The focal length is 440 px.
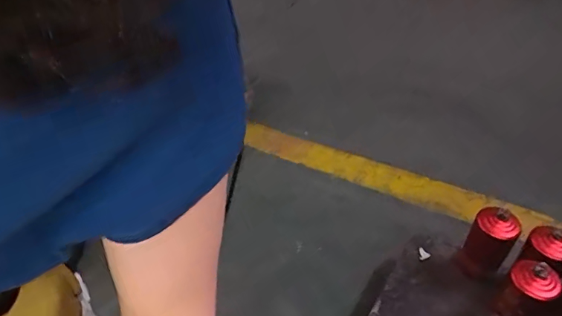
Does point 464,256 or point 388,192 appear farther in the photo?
point 388,192

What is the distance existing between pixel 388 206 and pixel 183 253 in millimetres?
1077

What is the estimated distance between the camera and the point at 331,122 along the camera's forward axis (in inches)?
59.01

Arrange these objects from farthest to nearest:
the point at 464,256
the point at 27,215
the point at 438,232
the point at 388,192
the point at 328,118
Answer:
the point at 328,118
the point at 388,192
the point at 438,232
the point at 464,256
the point at 27,215

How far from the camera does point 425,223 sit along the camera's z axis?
1.193 meters

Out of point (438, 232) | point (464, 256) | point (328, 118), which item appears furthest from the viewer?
point (328, 118)

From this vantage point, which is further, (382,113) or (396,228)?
(382,113)

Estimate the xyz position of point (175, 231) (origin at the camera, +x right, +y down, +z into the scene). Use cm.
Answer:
(-6.4, 4.4, 26.7)

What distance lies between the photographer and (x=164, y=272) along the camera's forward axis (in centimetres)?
28.7

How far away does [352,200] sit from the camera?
132.9 cm

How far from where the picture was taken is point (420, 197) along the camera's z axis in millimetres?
1330

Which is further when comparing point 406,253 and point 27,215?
point 406,253

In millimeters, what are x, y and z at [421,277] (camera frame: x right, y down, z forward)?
(318, 272, 1007)

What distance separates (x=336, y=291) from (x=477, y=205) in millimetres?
477

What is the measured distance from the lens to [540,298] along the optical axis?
789mm

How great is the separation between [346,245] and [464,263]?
314 millimetres

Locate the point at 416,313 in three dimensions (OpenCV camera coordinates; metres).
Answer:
(0.290, 0.333, 0.951)

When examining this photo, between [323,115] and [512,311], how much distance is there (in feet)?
2.785

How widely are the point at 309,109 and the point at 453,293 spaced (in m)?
0.786

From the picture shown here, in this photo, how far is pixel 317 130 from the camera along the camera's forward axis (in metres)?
1.535

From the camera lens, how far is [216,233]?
30.3 centimetres

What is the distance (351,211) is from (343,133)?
1.012ft

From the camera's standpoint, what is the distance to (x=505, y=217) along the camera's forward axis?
881mm
